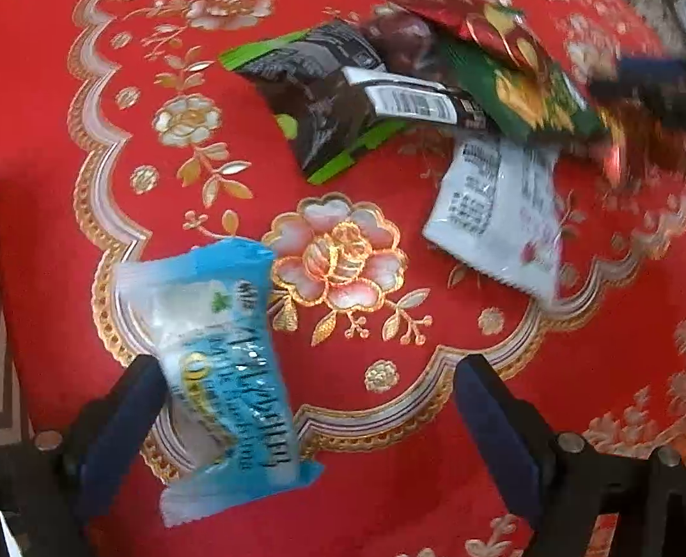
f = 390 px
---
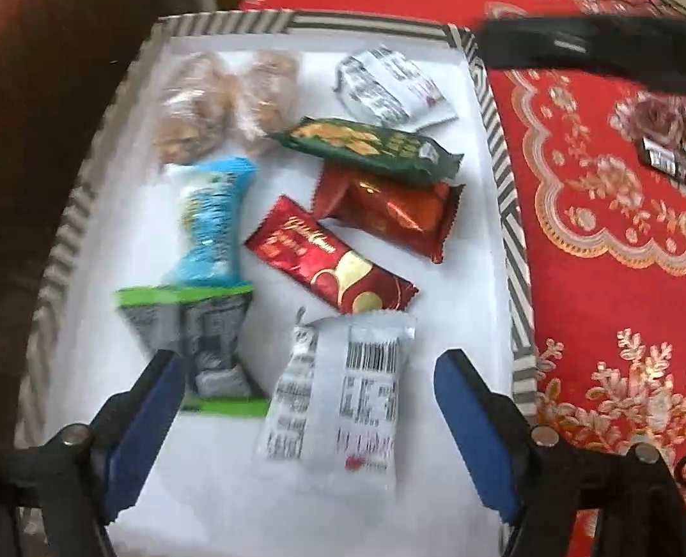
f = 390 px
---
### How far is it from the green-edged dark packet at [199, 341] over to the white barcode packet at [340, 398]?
0.061 m

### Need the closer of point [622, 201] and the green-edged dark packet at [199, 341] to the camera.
the green-edged dark packet at [199, 341]

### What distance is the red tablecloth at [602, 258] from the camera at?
0.210 m

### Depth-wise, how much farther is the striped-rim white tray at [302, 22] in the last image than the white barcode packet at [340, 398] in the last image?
0.068 m

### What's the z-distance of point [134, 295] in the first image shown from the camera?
0.097 m

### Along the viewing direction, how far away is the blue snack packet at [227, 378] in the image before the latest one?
0.096 m

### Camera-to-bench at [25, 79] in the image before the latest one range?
0.127 m

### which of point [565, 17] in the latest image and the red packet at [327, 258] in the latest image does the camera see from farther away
the red packet at [327, 258] in the latest image

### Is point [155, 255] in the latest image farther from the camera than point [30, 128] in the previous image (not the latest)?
yes

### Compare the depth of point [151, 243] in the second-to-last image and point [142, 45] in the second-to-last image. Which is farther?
point [142, 45] in the second-to-last image

